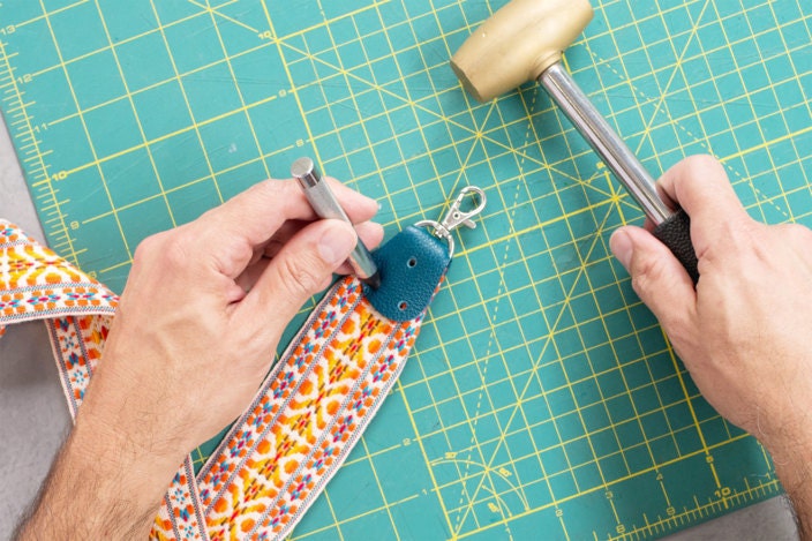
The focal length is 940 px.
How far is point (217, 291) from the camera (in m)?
0.402
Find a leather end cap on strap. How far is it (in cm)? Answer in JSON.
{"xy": [408, 273], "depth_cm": 45.2}
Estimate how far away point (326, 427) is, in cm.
46.8
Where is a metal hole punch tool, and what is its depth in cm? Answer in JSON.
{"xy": [335, 212], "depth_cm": 40.4}
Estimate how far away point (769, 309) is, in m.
0.400
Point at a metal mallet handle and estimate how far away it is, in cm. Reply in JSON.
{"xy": [622, 164], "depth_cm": 42.9}
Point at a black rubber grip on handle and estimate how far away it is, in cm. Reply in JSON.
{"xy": [679, 241], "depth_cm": 42.0}
